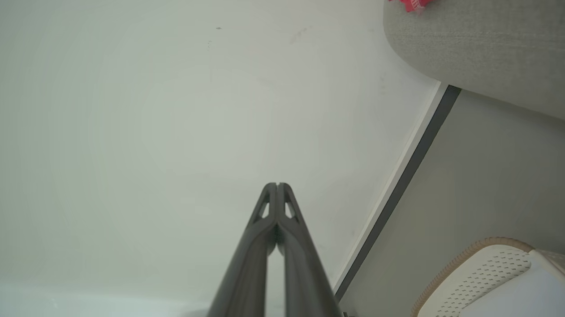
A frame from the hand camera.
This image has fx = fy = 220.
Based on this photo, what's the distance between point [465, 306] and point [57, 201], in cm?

107cm.

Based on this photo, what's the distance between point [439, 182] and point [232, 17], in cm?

63cm.

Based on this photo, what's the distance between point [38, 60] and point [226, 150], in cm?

44cm.

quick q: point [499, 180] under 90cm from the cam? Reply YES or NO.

YES.

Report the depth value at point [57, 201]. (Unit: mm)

604mm.

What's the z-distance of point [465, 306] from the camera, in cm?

39cm.

